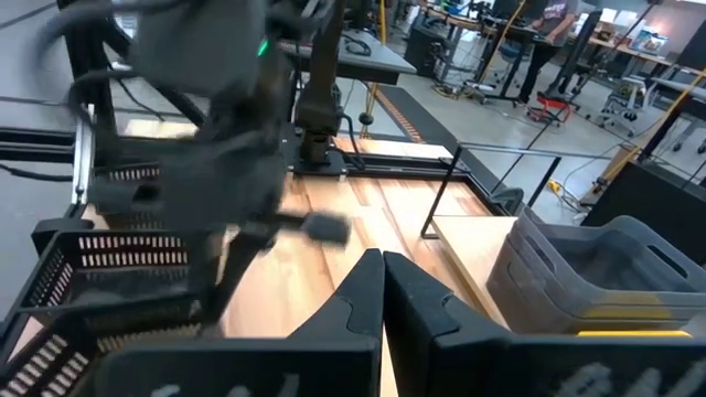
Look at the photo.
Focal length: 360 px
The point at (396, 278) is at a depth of 8.5 centimeters.
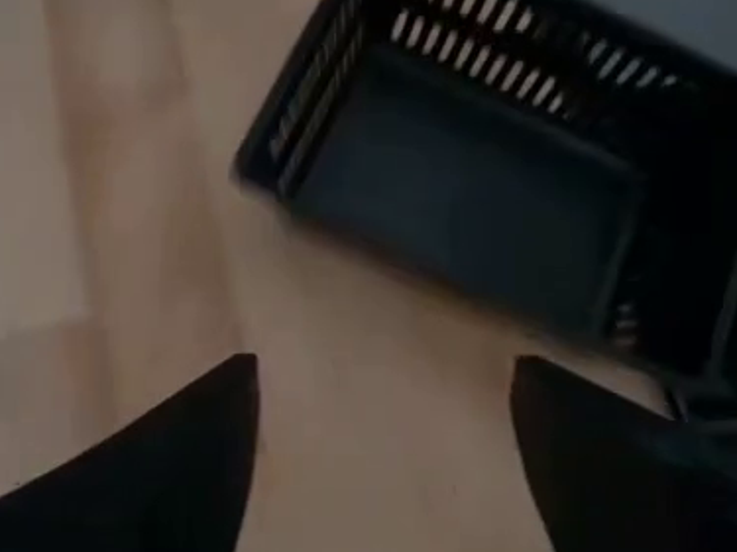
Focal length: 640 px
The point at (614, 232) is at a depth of 27.4 centimeters.
